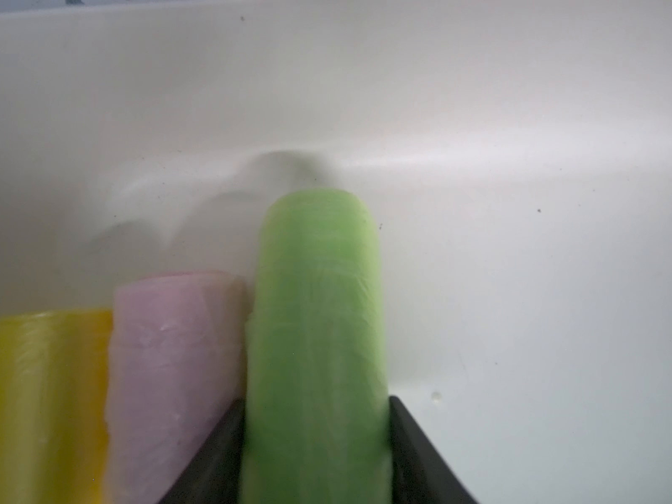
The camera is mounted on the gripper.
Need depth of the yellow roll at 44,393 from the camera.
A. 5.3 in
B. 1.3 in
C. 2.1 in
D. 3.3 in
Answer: D
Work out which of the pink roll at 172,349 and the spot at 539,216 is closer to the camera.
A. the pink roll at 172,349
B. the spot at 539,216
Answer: A
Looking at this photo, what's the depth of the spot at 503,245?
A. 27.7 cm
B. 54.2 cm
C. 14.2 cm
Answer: C
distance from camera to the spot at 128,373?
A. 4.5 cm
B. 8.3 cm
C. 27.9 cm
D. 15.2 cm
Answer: B
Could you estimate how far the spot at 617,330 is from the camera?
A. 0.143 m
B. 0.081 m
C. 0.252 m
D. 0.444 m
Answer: A
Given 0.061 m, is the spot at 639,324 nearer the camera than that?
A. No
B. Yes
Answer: A
